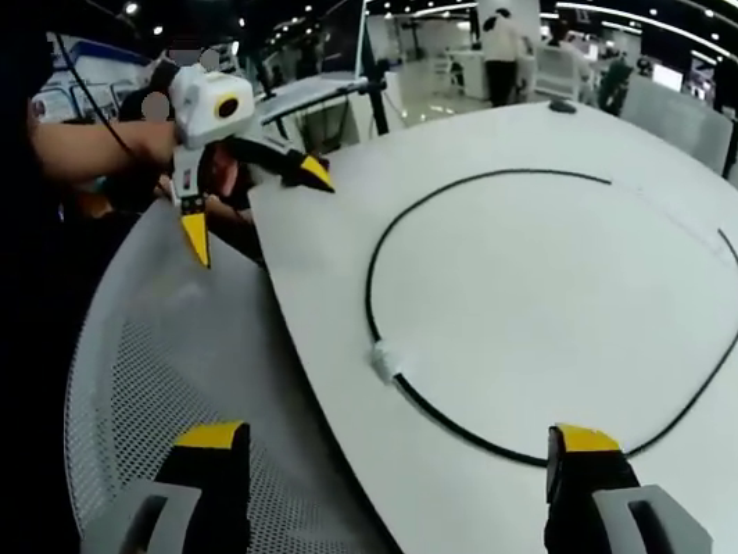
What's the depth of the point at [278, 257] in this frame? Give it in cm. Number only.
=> 38.1
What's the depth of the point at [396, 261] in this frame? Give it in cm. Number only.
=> 32.8
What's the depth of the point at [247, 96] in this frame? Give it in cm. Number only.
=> 20.6
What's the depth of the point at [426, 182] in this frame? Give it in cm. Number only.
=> 44.7
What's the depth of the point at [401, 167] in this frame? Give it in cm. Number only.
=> 50.5
